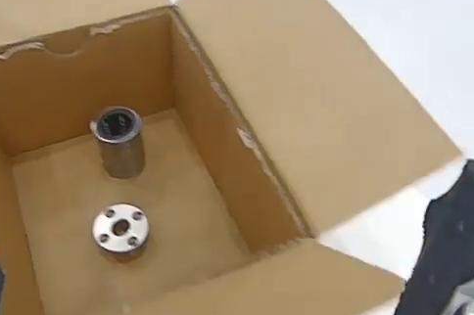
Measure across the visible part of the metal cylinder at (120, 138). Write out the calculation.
Physical size ≈ 8.3 cm
Endpoints: (109, 107), (134, 176)
Apparent size = √((134 − 109)² + (176 − 107)²) = 73 px
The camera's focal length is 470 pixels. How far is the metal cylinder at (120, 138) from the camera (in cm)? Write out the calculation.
Distance = focal length × physical size / apparent size = 470 × 8.3 / 73 = 53.4 cm
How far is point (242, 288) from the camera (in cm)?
26.6
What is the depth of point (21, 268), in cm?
44.6
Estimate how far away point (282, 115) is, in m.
0.39
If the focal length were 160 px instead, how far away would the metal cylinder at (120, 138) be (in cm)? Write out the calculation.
Distance = focal length × physical size / apparent size = 160 × 8.3 / 73 = 18.2 cm
